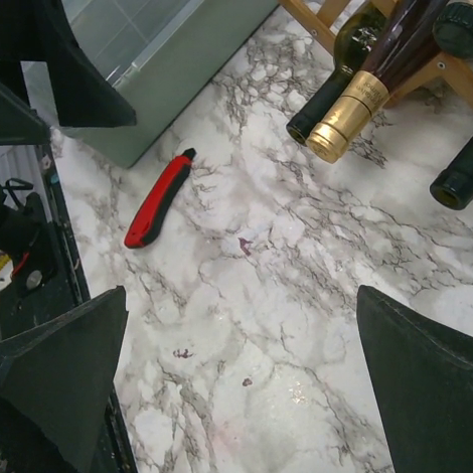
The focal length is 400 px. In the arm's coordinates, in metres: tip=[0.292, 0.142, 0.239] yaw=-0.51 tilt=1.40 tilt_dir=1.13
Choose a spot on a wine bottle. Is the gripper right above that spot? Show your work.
Wine bottle: at (468, 25)
Where the gripper would land: (356, 390)
Offset right in the picture: about 0.110 m
Offset up in the picture: about 0.123 m
Picture right, in the arm's axes = (cos(yaw), sin(yaw)) = (cos(-0.51), sin(-0.51)) = (0.873, -0.488)
Picture up, in the arm's axes = (-sin(yaw), cos(yaw)) = (0.488, 0.873)
Move = offset right * picture right + offset up * picture up = 0.110 * (0.873, -0.488) + 0.123 * (0.488, 0.873) = (0.156, 0.054) m
Target = tip + move = (0.292, 0.142) + (0.156, 0.054) = (0.448, 0.196) m
Length of the move = sqrt(0.156^2 + 0.054^2) = 0.165 m
Lined up (within 0.02 m)? 0.165 >= 0.02, so no
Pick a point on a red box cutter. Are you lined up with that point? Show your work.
Red box cutter: at (144, 230)
Where the gripper would land: (356, 390)
Offset right in the picture: about -0.234 m
Offset up in the picture: about 0.204 m
Picture right, in the arm's axes = (cos(yaw), sin(yaw)) = (cos(-0.51), sin(-0.51)) = (0.873, -0.488)
Picture up, in the arm's axes = (-sin(yaw), cos(yaw)) = (0.488, 0.873)
Move = offset right * picture right + offset up * picture up = -0.234 * (0.873, -0.488) + 0.204 * (0.488, 0.873) = (-0.105, 0.292) m
Target = tip + move = (0.292, 0.142) + (-0.105, 0.292) = (0.187, 0.434) m
Length of the move = sqrt((-0.105)^2 + 0.292^2) = 0.310 m
Lined up (within 0.02 m)? 0.310 >= 0.02, so no
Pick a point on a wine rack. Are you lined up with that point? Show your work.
Wine rack: at (448, 67)
Where the gripper would land: (356, 390)
Offset right in the picture: about 0.126 m
Offset up in the picture: about 0.234 m
Picture right, in the arm's axes = (cos(yaw), sin(yaw)) = (cos(-0.51), sin(-0.51)) = (0.873, -0.488)
Picture up, in the arm's axes = (-sin(yaw), cos(yaw)) = (0.488, 0.873)
Move = offset right * picture right + offset up * picture up = 0.126 * (0.873, -0.488) + 0.234 * (0.488, 0.873) = (0.224, 0.143) m
Target = tip + move = (0.292, 0.142) + (0.224, 0.143) = (0.516, 0.285) m
Length of the move = sqrt(0.224^2 + 0.143^2) = 0.266 m
Lined up (within 0.02 m)? 0.266 >= 0.02, so no
